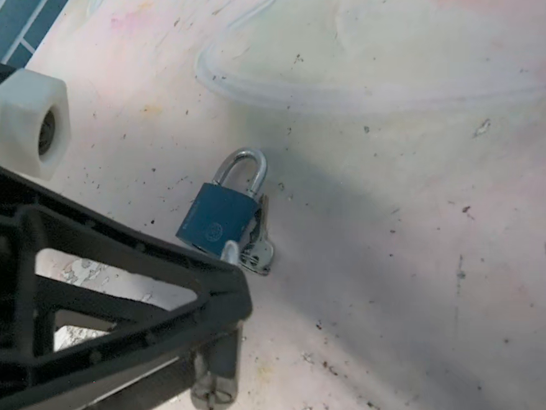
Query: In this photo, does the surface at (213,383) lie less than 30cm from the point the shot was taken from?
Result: Yes
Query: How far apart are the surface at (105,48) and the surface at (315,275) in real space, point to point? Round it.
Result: Approximately 32cm
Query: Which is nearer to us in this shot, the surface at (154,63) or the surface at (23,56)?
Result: The surface at (154,63)
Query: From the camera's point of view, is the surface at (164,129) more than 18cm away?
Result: Yes
